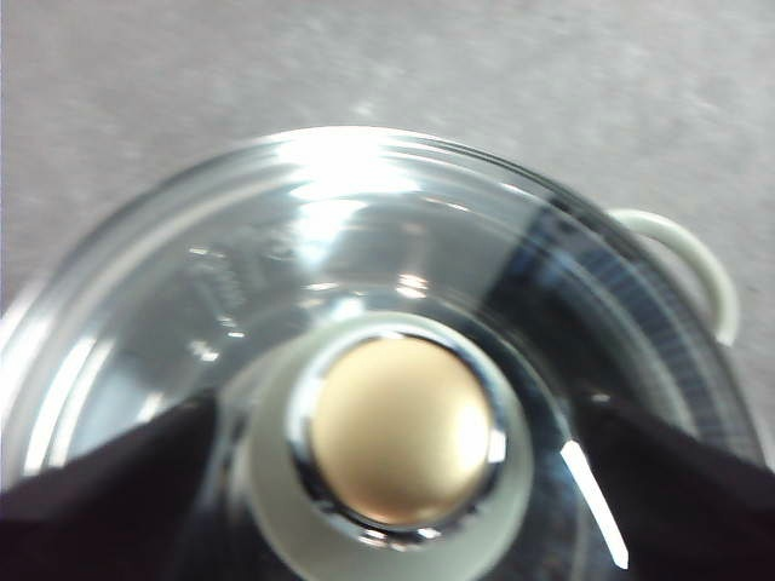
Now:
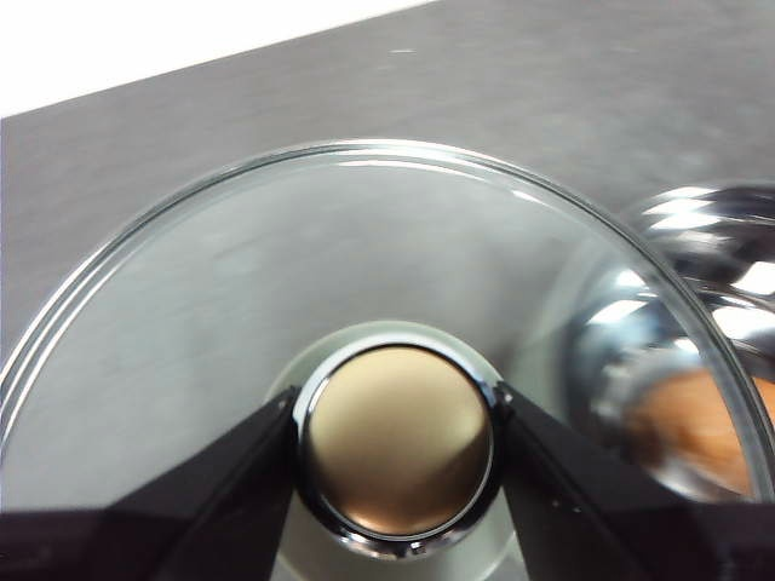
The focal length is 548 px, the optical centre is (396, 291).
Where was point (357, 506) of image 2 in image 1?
moved
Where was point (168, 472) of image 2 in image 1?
on the gripper
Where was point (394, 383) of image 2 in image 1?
moved
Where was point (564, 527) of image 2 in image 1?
on the gripper
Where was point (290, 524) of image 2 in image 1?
moved
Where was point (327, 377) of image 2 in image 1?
moved
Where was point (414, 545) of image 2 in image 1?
moved
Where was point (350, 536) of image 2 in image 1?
moved
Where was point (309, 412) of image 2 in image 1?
moved
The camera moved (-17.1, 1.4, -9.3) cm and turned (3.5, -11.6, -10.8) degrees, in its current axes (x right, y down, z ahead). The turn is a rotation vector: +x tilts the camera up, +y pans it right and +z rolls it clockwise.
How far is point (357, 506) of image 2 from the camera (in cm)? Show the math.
In image 1: it moved, so can't triangulate
Depth ~ 10.4 cm
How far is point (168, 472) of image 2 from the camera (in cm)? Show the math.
In image 1: it moves with the camera, so can't triangulate
Depth ~ 8.9 cm
